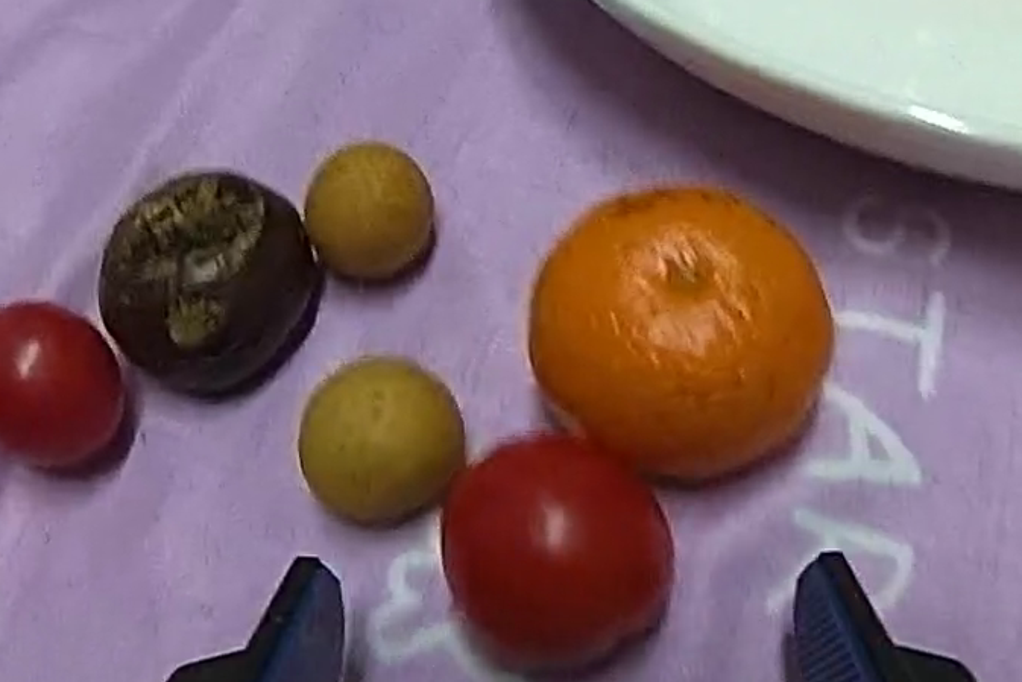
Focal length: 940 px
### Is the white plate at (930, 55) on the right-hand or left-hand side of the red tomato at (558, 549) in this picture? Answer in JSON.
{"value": "right"}

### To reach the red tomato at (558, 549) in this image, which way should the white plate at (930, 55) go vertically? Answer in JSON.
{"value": "down"}

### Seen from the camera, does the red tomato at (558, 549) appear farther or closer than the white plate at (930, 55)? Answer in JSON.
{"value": "closer"}

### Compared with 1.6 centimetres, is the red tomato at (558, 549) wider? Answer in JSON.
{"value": true}

